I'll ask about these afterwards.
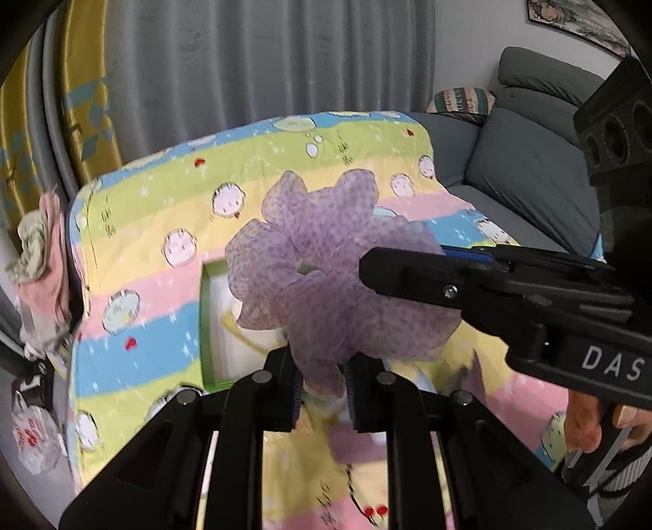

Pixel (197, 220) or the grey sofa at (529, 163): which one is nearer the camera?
Pixel (197, 220)
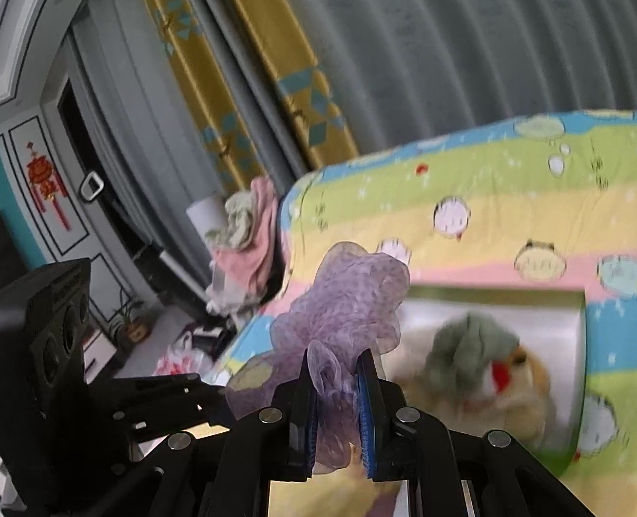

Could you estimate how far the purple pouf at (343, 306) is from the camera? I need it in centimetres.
Roughly 13.4 centimeters
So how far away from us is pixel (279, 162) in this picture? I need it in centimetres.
Roughly 105.8 centimeters
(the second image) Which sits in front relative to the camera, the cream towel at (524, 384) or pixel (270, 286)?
The cream towel at (524, 384)
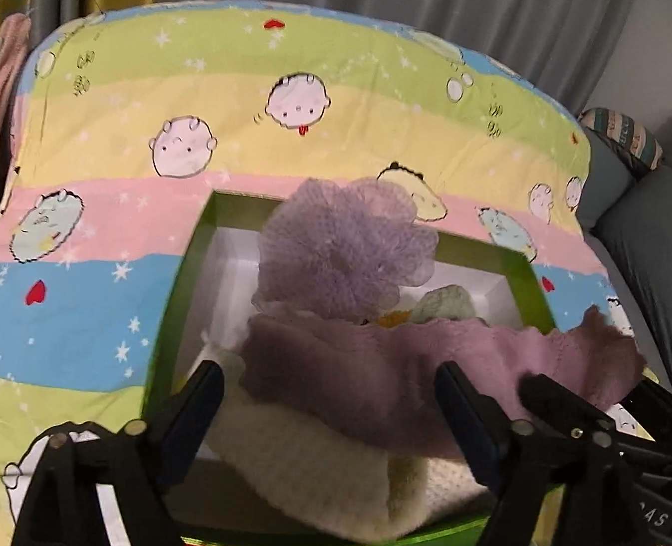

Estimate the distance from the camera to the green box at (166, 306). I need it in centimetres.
Roughly 13.0 centimeters
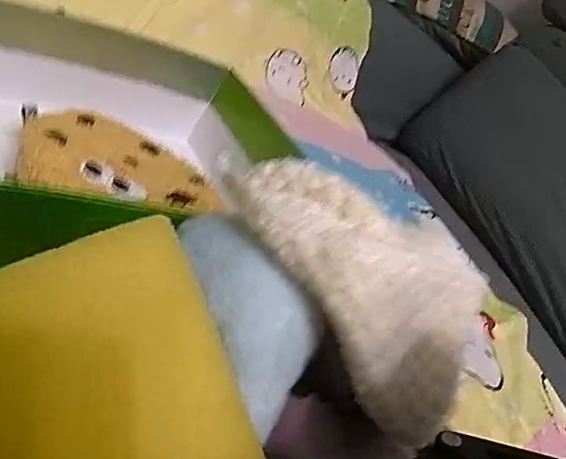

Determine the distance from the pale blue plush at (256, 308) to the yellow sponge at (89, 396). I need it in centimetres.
Roughly 6.5 centimeters
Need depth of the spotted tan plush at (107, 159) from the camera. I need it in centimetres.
Roughly 27.9 centimeters
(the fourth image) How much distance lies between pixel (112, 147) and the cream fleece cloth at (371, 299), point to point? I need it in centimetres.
Roughly 19.6 centimeters
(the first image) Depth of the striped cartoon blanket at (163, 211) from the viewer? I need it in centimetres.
Roughly 41.7 centimeters
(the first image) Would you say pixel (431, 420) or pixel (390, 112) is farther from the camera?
Pixel (390, 112)
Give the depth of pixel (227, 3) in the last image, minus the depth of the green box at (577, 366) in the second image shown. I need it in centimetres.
38.1 centimeters
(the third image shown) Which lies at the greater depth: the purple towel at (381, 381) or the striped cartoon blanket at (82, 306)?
The striped cartoon blanket
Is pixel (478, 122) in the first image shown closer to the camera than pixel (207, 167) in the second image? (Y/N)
Y
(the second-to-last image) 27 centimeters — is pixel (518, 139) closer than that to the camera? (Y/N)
N
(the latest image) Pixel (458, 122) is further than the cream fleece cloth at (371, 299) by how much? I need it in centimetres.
Roughly 79.0 centimeters
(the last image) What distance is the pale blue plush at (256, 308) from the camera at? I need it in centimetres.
Roughly 15.4 centimeters
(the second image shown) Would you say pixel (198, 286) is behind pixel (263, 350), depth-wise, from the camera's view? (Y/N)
Y
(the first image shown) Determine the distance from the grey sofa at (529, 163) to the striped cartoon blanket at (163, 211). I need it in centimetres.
Roughly 103.3 centimeters
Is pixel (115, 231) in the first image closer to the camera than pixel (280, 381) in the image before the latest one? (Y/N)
N
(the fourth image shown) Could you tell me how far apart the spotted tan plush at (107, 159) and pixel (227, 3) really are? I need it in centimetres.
Roughly 39.7 centimeters
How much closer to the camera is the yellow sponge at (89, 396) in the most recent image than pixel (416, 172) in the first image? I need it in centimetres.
55.5 centimeters
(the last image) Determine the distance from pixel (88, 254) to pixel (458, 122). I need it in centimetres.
Roughly 93.2 centimeters
